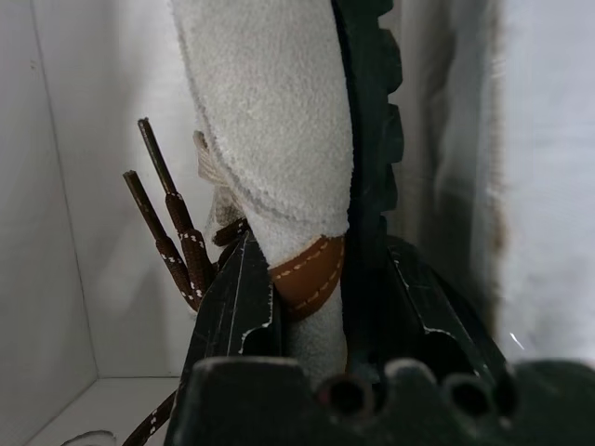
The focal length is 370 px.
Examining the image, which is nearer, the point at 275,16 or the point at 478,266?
the point at 275,16

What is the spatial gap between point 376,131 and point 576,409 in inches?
2.04

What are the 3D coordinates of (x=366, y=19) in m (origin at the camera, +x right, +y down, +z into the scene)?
(0.012, -0.035, 0.063)

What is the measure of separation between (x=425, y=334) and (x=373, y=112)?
0.040 metres

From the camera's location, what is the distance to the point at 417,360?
6.5 centimetres

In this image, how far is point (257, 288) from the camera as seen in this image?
0.066 metres

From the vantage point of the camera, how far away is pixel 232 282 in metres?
0.069

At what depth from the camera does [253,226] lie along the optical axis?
6.3 centimetres

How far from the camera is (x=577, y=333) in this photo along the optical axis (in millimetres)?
66

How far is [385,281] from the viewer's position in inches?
2.96

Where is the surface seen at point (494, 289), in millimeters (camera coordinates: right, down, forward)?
(39, 13, 72)

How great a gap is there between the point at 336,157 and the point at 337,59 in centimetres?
1.6

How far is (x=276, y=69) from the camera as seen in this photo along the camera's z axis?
0.057 metres

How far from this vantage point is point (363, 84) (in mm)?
64

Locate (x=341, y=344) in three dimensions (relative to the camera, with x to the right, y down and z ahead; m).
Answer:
(0.009, 0.025, 0.074)

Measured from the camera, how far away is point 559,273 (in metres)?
0.066

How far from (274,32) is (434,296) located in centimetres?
5.3
